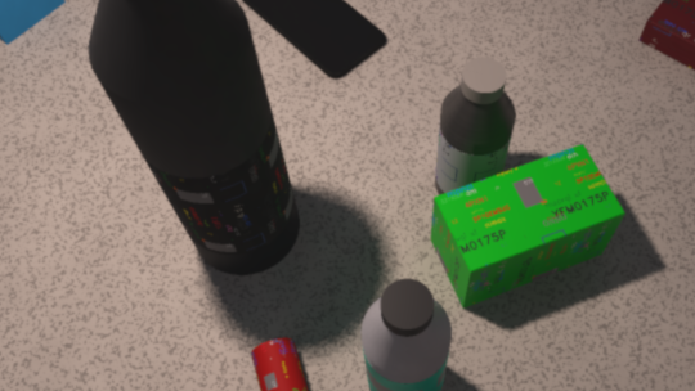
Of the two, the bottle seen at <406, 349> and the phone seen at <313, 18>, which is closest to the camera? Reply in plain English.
Going with the bottle.
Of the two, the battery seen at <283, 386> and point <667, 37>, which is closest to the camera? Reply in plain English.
Going with the battery seen at <283, 386>.
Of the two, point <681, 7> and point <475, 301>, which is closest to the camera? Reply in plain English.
Going with point <475, 301>.
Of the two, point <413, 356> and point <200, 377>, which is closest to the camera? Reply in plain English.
Going with point <413, 356>.
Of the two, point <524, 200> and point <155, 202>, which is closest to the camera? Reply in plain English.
Going with point <524, 200>.
